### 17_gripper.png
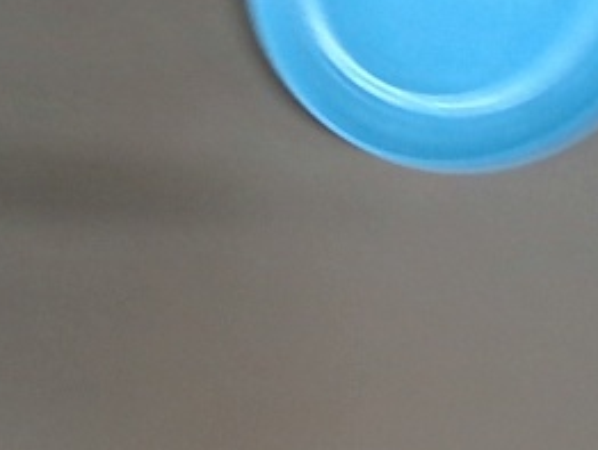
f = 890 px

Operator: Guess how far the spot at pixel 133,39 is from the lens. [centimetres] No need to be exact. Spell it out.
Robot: forty-three centimetres
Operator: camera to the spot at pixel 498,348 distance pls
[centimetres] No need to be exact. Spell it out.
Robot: forty-nine centimetres
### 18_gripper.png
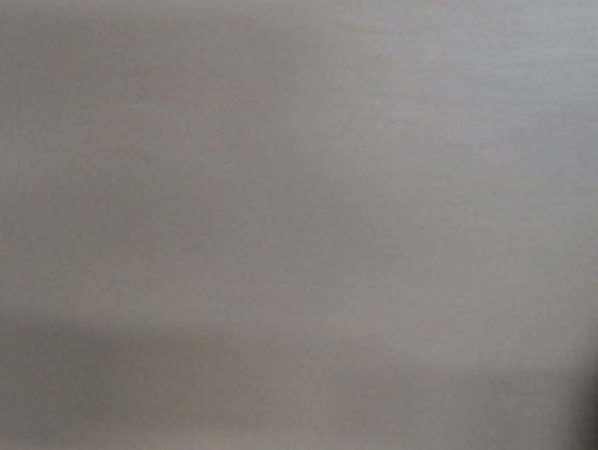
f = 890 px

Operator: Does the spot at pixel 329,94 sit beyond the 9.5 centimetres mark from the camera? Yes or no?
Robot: yes
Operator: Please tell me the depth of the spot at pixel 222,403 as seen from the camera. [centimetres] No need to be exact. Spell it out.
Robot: twenty-four centimetres
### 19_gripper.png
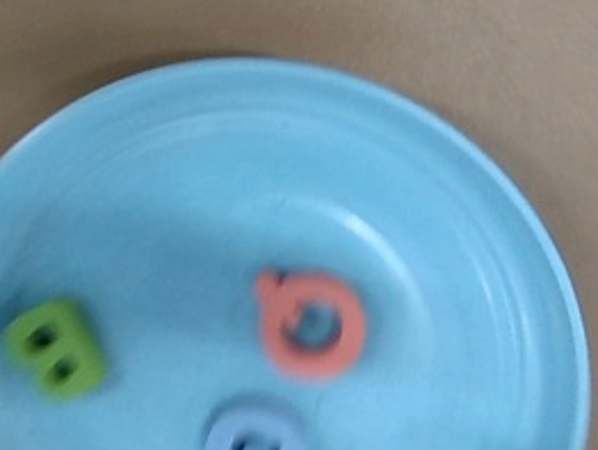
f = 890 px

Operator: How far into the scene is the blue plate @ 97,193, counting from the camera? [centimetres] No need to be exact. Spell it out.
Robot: twenty-seven centimetres
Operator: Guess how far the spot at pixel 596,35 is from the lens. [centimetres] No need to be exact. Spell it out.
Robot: twenty-six centimetres
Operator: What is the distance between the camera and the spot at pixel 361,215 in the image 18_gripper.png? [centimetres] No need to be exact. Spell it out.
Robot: twenty-three centimetres
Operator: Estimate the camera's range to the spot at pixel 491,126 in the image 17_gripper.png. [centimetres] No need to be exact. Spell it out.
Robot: forty-three centimetres
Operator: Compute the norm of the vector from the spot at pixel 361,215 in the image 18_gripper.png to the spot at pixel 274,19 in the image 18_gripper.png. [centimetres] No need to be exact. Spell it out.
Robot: six centimetres
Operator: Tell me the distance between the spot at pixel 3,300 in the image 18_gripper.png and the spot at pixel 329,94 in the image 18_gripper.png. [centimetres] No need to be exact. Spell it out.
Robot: ten centimetres
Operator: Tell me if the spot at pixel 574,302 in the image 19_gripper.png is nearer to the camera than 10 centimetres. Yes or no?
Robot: no
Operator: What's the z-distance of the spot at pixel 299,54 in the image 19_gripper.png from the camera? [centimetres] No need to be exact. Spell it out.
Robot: twenty-six centimetres
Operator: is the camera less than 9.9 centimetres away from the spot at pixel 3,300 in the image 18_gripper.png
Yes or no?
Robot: no
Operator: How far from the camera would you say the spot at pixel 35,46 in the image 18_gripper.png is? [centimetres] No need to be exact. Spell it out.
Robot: twenty-two centimetres
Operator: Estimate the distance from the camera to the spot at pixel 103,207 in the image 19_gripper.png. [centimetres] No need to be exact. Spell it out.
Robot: twenty-seven centimetres
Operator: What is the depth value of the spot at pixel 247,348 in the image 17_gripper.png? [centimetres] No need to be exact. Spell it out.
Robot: forty-nine centimetres
